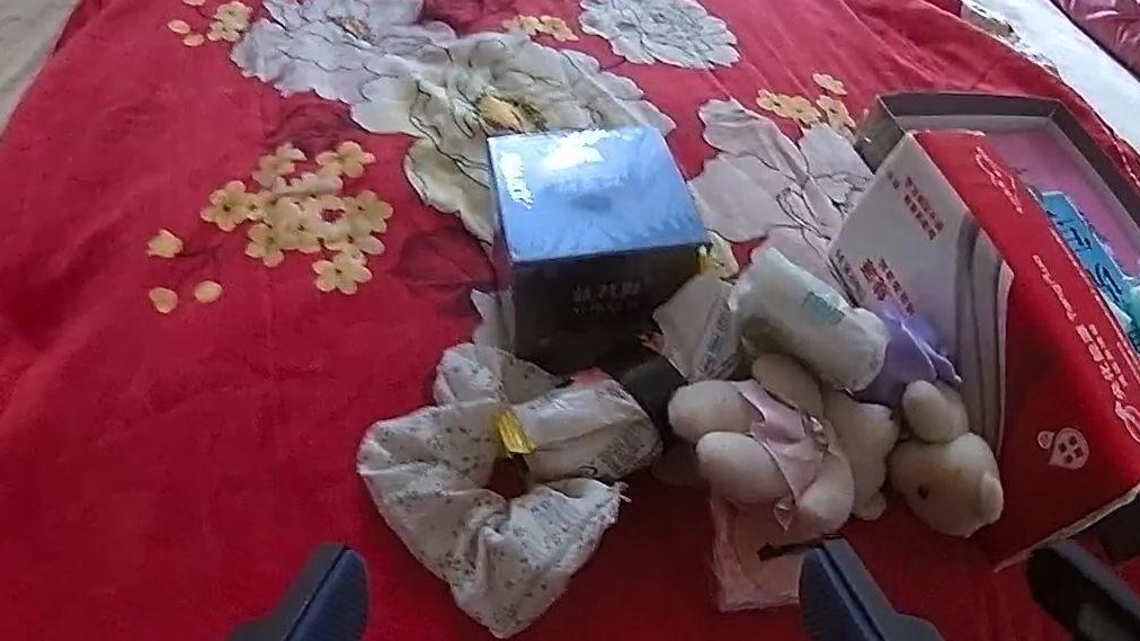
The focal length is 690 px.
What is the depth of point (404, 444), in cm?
23.7
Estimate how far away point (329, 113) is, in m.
0.345
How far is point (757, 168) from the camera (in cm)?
35.6
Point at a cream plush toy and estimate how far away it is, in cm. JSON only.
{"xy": [943, 466], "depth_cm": 23.6}
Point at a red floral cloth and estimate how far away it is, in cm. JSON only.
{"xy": [148, 411], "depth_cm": 23.3}
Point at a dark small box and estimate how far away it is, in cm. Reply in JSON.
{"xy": [598, 228], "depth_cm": 24.7}
